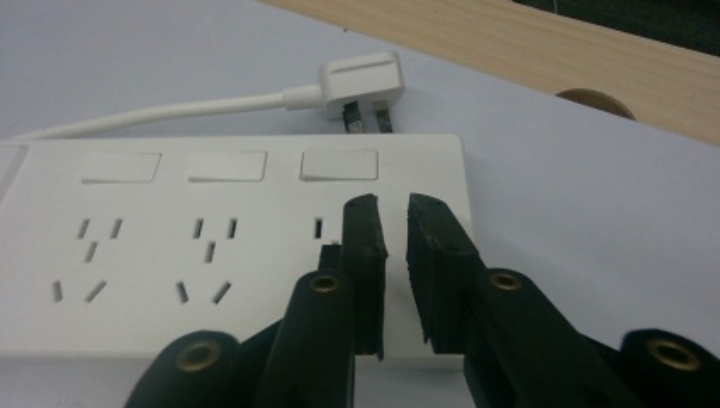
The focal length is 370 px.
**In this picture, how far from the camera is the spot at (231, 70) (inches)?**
8.1

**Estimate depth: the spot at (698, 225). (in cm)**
14.9

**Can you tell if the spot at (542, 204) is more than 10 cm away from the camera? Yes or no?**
Yes.

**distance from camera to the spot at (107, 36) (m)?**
0.224

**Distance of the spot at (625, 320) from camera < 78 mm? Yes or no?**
No.

